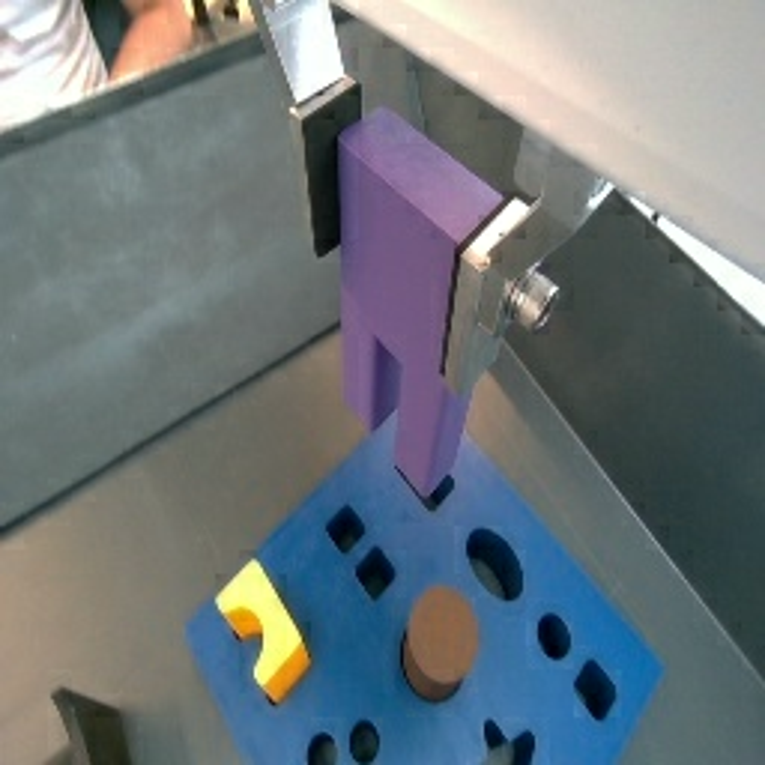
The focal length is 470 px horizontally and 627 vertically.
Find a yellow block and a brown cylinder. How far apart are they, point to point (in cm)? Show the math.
Yellow block: at (252, 605), depth ≈ 27.1 cm
Brown cylinder: at (440, 649), depth ≈ 26.2 cm
Offset in the image plane ≈ 11.0 cm
Depth offset = 27.1 - 26.2 = 0.9 cm
Distance = √(offset in the image plane² + depth offset²) = √(11.0² + 0.9²) = 11.0 cm
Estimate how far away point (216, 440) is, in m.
0.430
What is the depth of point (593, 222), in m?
0.381
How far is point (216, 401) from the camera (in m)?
0.448
